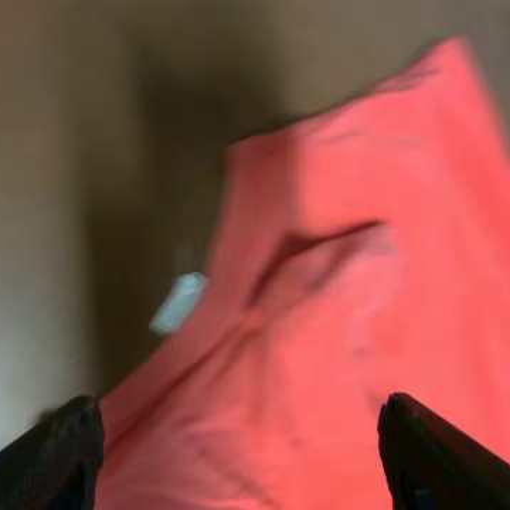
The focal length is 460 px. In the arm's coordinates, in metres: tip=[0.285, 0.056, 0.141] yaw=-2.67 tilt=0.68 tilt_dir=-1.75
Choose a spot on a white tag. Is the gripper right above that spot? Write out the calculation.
White tag: at (187, 289)
Going straight down, the gripper lands at: (107, 339)
Offset right in the image ~ 0.042 m
Offset up in the image ~ 0.026 m
Image right, in the arm's axes = (cos(yaw), sin(yaw)) = (cos(-2.67), sin(-2.67)) = (-0.891, -0.454)
Image up, in the arm's axes = (-sin(yaw), cos(yaw)) = (0.454, -0.891)
Move = offset right * image right + offset up * image up = 0.042 * (-0.891, -0.454) + 0.026 * (0.454, -0.891) = (-0.026, -0.042) m
New position = tip + move = (0.285, 0.056) + (-0.026, -0.042) = (0.259, 0.014) m
Length of the move = sqrt((-0.026)**2 + (-0.042)**2) = 0.049 m
Lined up (within 0.02 m)? 0.049 >= 0.02, so no
